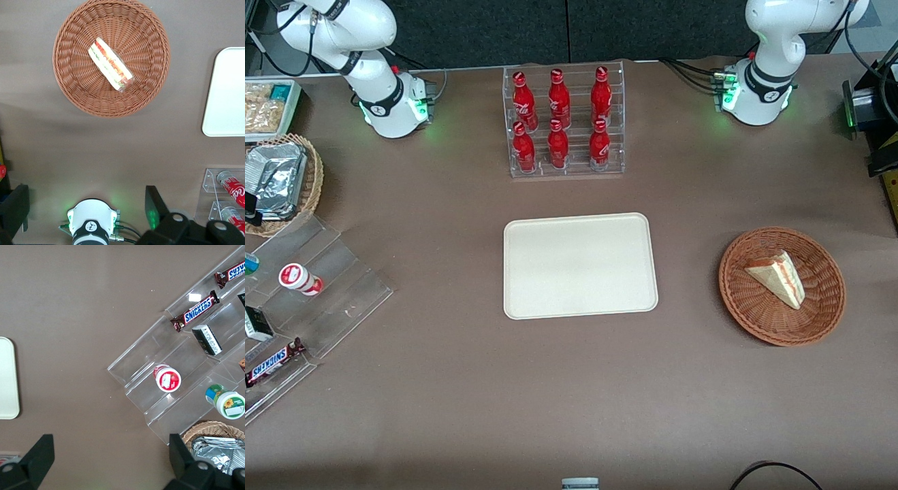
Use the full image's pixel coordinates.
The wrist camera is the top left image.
Prompt: For my lab report, what is the width of the sandwich seen at (111,64) in cm? Answer in JSON.
Response: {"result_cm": 5.1}

Prompt: the sandwich seen at (111,64) or the cream-white tray seen at (237,92) nearer to camera
Answer in JSON.
Response: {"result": "sandwich"}

Prompt: Give the 3D distance separating the round reddish-brown wicker basket seen at (77,87) and the sandwich seen at (111,64). [cm] Answer in JSON.
Response: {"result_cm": 13.8}

